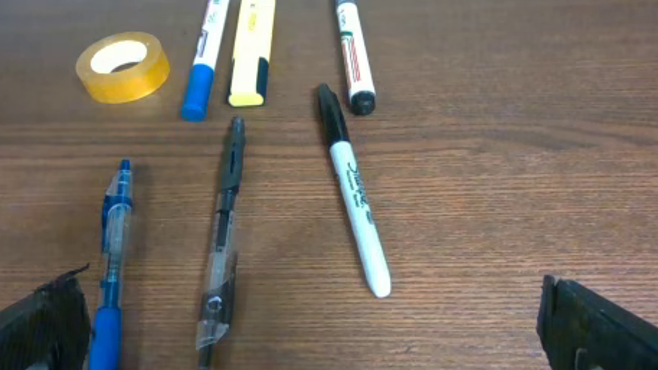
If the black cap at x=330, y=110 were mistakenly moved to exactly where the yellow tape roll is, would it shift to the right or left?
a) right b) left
b)

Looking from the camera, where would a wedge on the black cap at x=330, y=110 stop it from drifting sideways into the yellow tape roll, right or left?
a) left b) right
a)

